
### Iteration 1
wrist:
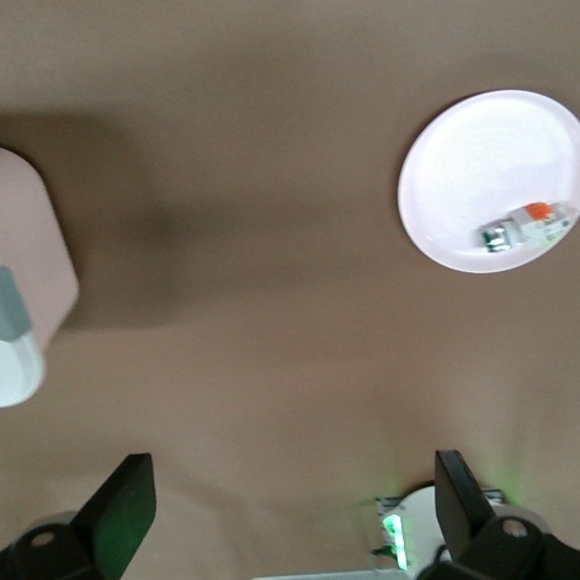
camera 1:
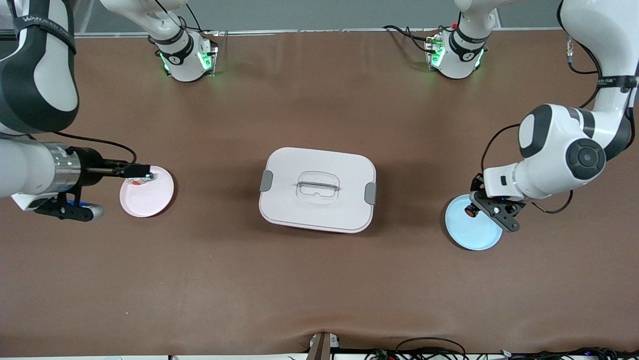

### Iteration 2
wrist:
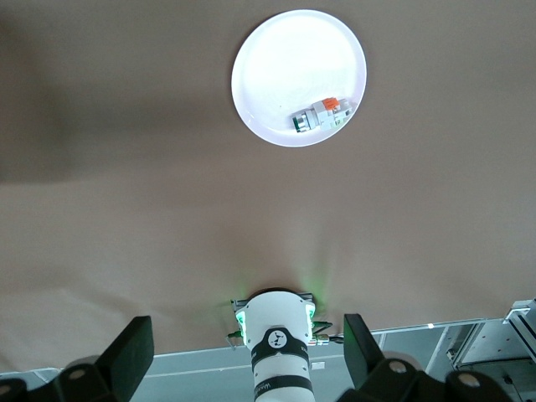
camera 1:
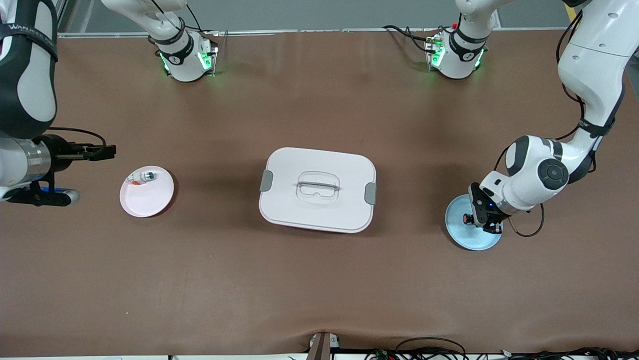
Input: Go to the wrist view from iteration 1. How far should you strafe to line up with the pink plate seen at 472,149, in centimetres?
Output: 15.5 cm right
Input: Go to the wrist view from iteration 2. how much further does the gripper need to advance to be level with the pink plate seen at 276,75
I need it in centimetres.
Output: 30.9 cm
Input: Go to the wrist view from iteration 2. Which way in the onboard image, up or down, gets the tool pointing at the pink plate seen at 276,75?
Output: Up
